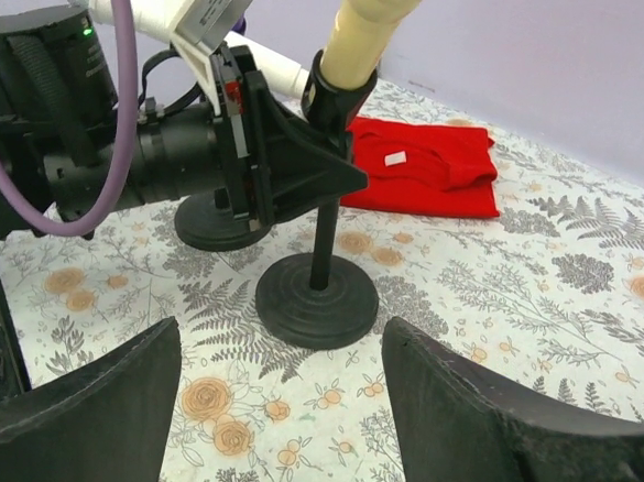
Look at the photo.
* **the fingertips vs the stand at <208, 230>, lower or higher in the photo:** lower
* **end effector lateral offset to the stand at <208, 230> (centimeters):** 8.0 to the left
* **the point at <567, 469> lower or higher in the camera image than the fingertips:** lower
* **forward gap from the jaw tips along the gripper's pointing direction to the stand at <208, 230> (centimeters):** 27.9
